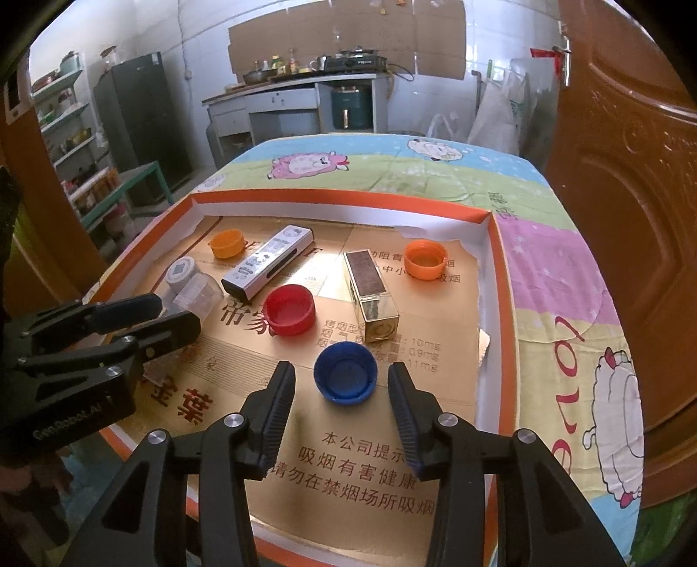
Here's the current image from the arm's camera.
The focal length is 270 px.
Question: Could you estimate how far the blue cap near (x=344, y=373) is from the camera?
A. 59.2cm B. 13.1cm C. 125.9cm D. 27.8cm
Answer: B

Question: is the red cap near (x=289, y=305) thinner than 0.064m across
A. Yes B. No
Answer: A

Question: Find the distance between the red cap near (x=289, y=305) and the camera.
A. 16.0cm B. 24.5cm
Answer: A

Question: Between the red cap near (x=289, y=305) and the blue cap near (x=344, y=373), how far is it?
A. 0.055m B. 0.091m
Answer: A

